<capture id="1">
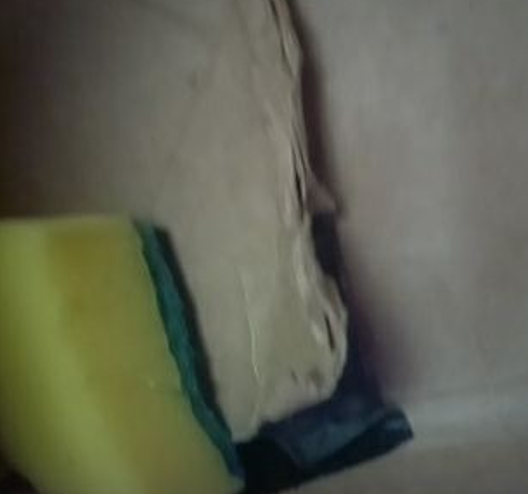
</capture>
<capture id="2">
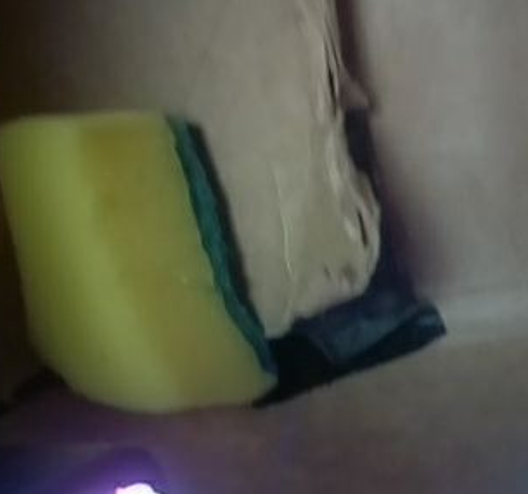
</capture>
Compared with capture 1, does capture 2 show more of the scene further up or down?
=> Down.
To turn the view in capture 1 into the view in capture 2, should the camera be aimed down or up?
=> Down.
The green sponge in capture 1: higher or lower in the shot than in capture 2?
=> Lower.
